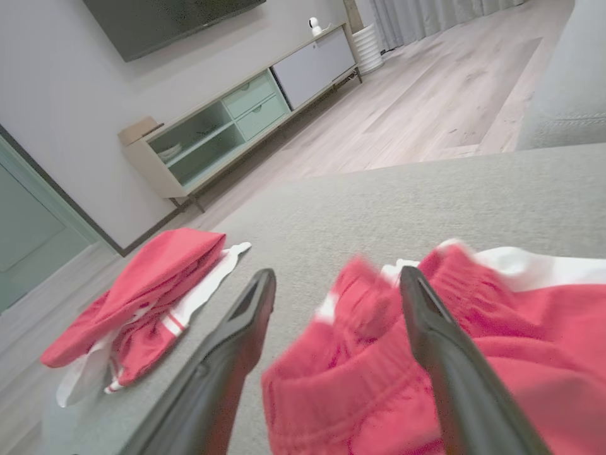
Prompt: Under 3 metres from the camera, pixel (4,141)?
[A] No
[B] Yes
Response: B

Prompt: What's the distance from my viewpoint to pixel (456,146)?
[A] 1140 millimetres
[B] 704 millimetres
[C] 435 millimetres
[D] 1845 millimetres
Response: A

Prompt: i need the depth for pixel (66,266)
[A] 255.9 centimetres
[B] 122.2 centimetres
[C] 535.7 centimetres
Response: A

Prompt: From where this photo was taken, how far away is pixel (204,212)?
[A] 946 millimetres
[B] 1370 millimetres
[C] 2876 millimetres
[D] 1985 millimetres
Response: D

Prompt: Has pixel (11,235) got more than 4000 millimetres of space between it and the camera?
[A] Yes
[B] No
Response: B

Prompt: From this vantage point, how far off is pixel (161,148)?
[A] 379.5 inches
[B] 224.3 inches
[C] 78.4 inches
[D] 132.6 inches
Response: C

